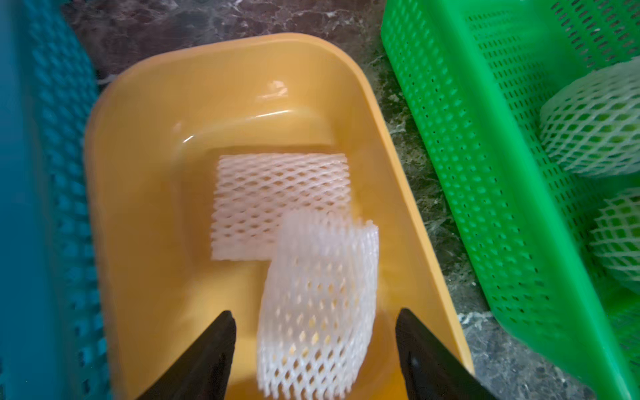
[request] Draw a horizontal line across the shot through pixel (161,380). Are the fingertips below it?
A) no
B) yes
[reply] A
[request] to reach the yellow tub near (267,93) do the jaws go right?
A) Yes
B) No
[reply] B
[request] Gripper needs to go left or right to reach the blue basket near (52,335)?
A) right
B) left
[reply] B
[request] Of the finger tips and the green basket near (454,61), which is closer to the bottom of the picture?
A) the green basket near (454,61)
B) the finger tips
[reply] B
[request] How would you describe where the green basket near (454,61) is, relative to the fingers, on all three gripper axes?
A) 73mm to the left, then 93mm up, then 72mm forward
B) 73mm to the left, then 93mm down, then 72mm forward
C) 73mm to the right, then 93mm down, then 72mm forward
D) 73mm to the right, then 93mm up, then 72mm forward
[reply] D
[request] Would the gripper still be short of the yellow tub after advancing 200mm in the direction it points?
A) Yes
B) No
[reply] B
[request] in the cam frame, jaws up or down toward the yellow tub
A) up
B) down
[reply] A
